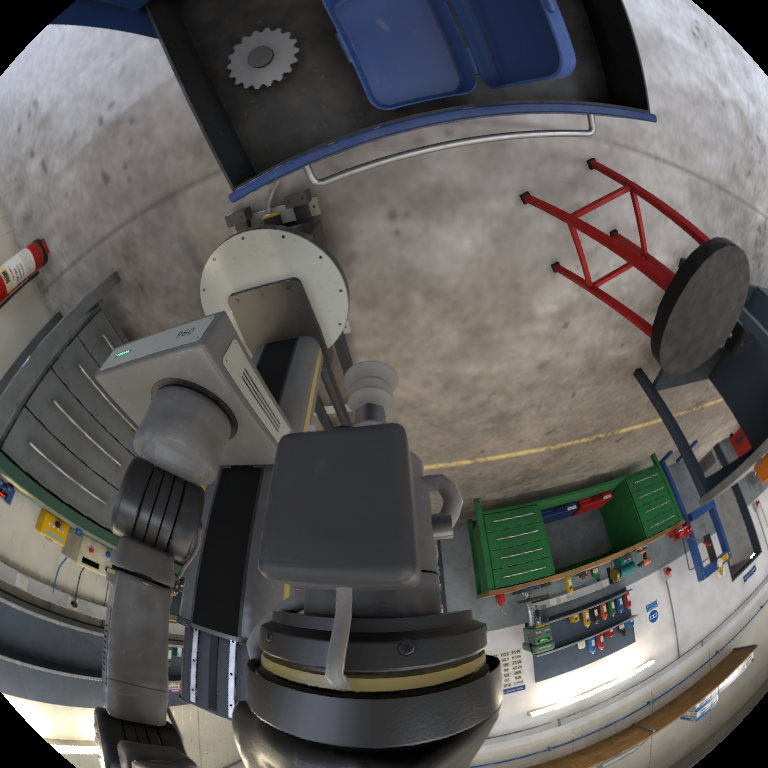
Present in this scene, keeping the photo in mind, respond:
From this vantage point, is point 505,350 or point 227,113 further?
point 505,350

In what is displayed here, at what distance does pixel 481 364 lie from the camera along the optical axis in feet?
4.14

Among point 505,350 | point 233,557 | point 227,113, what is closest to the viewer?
point 227,113

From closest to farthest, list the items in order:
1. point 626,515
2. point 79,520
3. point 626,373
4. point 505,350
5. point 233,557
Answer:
1. point 233,557
2. point 79,520
3. point 505,350
4. point 626,373
5. point 626,515

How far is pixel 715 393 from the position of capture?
154.7 centimetres

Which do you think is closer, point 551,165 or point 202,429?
point 202,429

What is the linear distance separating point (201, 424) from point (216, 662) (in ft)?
1.29

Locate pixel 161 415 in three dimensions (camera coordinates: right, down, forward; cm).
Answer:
(-29.6, 4.2, 31.5)

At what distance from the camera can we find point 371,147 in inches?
25.55

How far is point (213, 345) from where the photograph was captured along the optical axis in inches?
13.22

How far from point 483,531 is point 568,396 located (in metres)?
1.39

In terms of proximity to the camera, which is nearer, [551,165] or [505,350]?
[551,165]

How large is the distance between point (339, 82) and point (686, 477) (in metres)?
5.10

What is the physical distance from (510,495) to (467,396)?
62.96 inches

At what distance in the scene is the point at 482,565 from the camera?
2.26m

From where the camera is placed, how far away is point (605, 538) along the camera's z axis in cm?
236.1

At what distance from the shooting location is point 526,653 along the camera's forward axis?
1.77 metres

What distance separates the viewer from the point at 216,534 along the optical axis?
42.9 centimetres

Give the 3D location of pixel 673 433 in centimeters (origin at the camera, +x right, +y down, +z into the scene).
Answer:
(149.1, 25.5, 99.2)

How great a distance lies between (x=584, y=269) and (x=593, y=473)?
2.51 metres

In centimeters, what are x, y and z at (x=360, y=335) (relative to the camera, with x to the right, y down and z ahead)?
(-9.1, -18.8, 113.7)

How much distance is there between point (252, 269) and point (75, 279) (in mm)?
1131

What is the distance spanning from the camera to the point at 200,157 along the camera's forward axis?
59.7 cm
